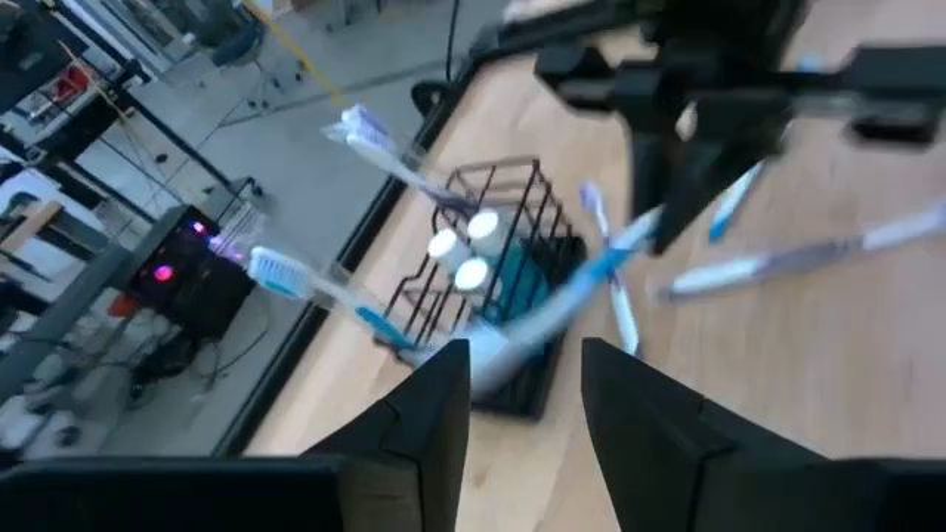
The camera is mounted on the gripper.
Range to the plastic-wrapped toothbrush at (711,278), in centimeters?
Looks like 32 centimetres.

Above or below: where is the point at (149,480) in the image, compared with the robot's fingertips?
In the image, the point at (149,480) is below the robot's fingertips.

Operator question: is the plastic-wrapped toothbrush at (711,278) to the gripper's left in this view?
no

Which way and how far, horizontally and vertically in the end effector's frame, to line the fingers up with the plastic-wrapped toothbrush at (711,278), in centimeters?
Shift 15 centimetres right and 6 centimetres down.

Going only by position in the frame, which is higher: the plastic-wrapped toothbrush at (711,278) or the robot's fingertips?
In the frame, the plastic-wrapped toothbrush at (711,278) appears higher than the robot's fingertips.

